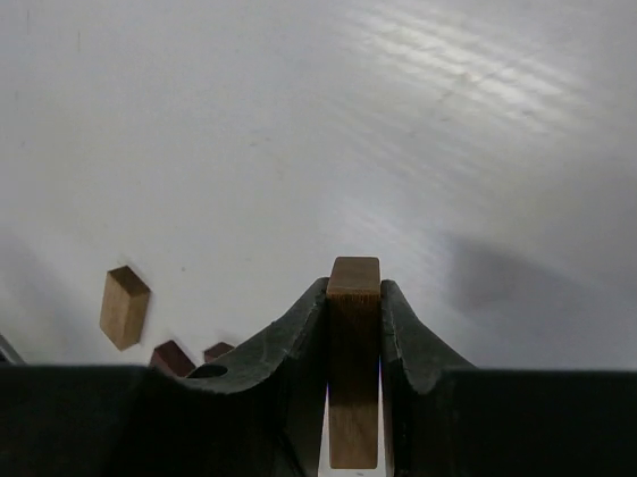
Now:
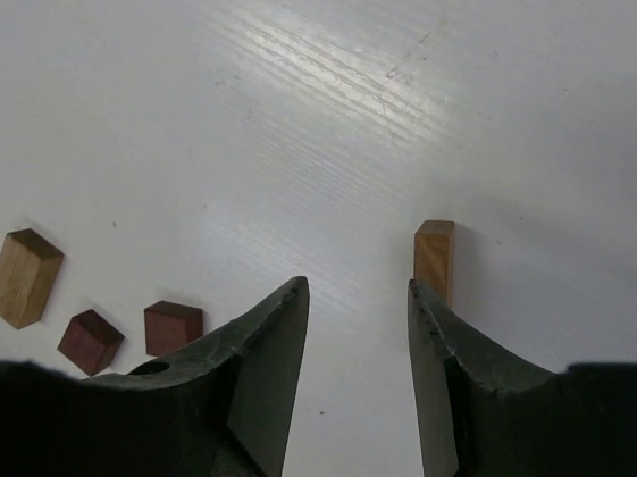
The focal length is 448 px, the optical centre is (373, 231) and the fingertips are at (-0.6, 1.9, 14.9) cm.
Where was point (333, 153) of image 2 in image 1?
[358, 210]
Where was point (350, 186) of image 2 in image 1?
[373, 240]
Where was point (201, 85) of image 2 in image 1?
[240, 146]
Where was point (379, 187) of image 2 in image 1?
[400, 242]
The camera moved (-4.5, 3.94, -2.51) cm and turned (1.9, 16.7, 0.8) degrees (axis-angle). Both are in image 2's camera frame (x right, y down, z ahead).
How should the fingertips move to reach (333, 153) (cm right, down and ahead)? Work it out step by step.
Same point in image 1: (358, 210)
Lens distortion: small
With the camera's turn undone = (358, 210) rotated by (-1.9, -16.7, -0.8) degrees = (222, 225)
Disparity in x = 222 - 333 = -111 px
Pixels from centre = 222 - 373 = -151 px
Depth = (focal length × move right - pixels from centre × move ahead) / disparity = (448 × (-4.5) - (-151) × (-2.51)) / (-111) = (-2016 - 379.01) / (-111) = -2395.01 / (-111) = 21.6 cm
Right of the camera = (x - centre x) × depth / focal length = (333 - 373) × 21.6 / 448 = -1.9 cm
Down from the camera = (y - centre y) × depth / focal length = (153 - 231) × 21.6 / 448 = -3.8 cm
Offset = (right, down, depth) - fingertips = (-1.9, -3.8, 21.6) - (-0.6, 1.9, 14.9) = (-1.3, -5.7, 6.7) cm
Would the fingertips close on that exact spot? no
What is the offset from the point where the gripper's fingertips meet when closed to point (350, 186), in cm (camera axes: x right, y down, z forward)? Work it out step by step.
Same point in image 1: (373, 240)
Lens distortion: small
With the camera's turn undone = (373, 240) rotated by (-1.9, -16.7, -0.8) degrees = (239, 257)
Disparity in x = 239 - 350 = -111 px
Pixels from centre = 239 - 373 = -134 px
Depth = (focal length × move right - pixels from centre × move ahead) / disparity = (448 × (-4.5) - (-134) × (-2.51)) / (-111) = (-2016 - 336.34) / (-111) = -2352.34 / (-111) = 21.2 cm
Right of the camera = (x - centre x) × depth / focal length = (350 - 373) × 21.2 / 448 = -1.1 cm
Down from the camera = (y - centre y) × depth / focal length = (186 - 231) × 21.2 / 448 = -2.1 cm
Offset = (right, down, depth) - fingertips = (-1.1, -2.1, 21.2) - (-0.6, 1.9, 14.9) = (-0.5, -4.0, 6.3) cm
Would the fingertips close on that exact spot? no
